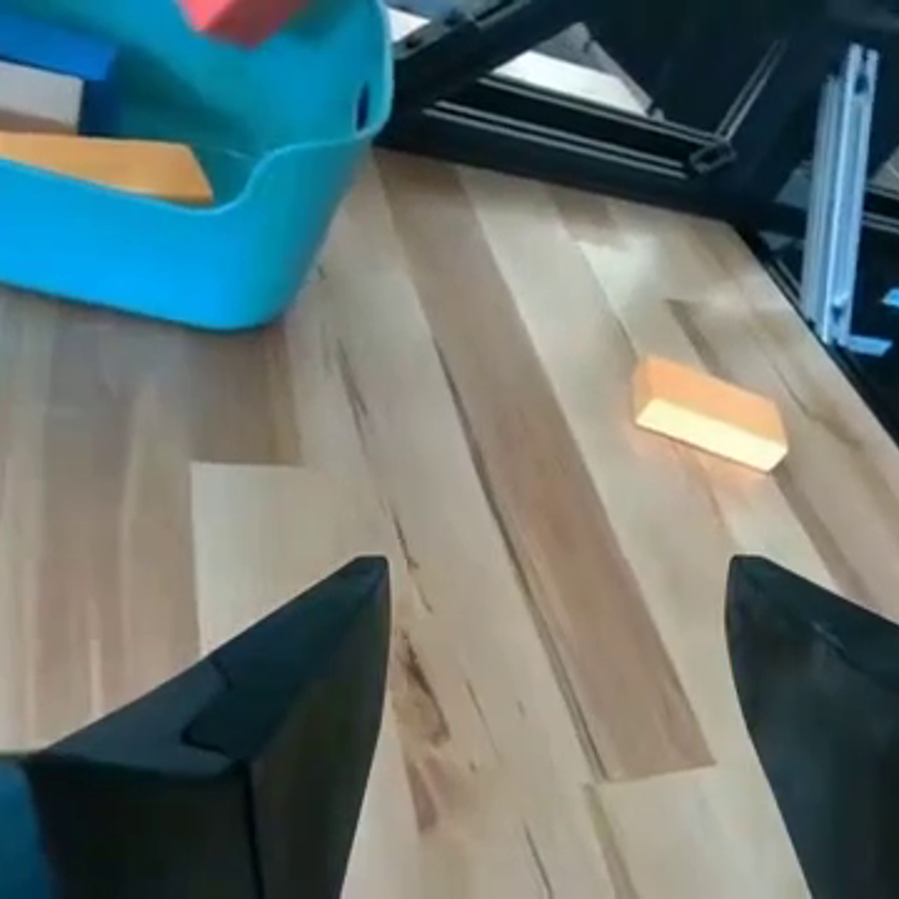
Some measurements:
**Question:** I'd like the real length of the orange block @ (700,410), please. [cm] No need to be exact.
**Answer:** Around 6 cm long.

